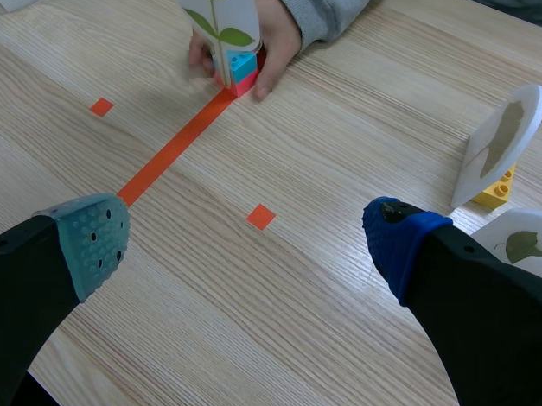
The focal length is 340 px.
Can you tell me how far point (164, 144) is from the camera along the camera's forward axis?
1.135 feet

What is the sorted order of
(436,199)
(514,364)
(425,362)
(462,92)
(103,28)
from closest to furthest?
(514,364) < (425,362) < (436,199) < (462,92) < (103,28)

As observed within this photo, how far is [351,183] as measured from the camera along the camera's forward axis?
1.064 feet

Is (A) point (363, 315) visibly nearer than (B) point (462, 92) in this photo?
Yes

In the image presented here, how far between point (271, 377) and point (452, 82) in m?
0.357

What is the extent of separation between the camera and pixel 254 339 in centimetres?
27.0

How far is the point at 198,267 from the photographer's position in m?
0.294

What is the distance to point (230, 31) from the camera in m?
0.291

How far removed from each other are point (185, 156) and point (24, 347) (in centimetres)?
27.2

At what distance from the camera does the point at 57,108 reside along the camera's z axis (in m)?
0.367

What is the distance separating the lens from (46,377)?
261 mm

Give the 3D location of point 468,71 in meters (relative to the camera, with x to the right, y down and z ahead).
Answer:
(0.227, -0.151, 0.378)

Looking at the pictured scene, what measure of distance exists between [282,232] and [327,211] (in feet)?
0.153

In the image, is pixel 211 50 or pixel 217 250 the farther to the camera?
pixel 211 50

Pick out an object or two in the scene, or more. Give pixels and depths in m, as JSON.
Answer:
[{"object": "card", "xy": [219, 24], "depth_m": 0.287}]

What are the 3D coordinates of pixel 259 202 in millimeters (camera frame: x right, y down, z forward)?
(-11, 0, 318)

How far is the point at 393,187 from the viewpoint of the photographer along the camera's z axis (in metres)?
0.322

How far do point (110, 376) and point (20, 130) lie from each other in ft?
0.885
